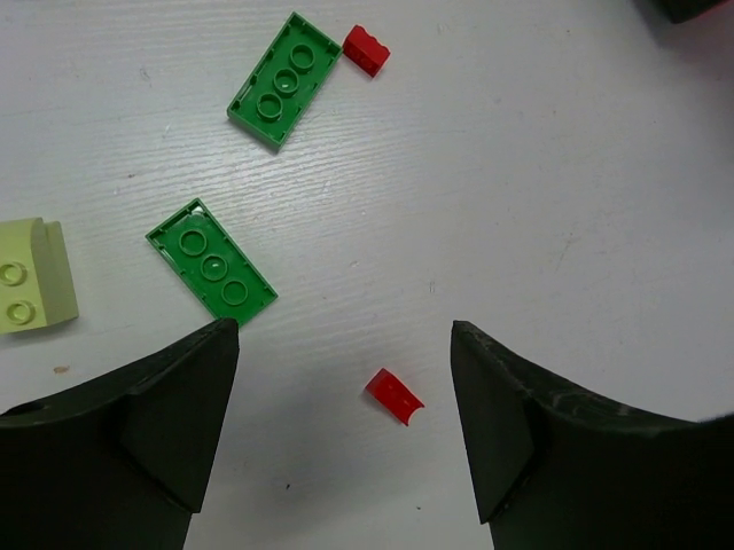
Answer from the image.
**Question:** Suppose you trimmed away the right half of the picture. Would most of the yellow-green brick at pixel column 37, row 287 remain?
**Answer:** yes

**Question:** Someone faces the lens and wants the yellow-green brick at pixel column 37, row 287. Starting from the green lego at pixel column 296, row 63, which way should they reach, their left or right?
**Answer:** right

**Question:** After rotating the image 180 degrees, would the green lego at pixel column 296, row 63 be shown lower than the yellow-green brick at pixel column 37, row 287?
**Answer:** yes

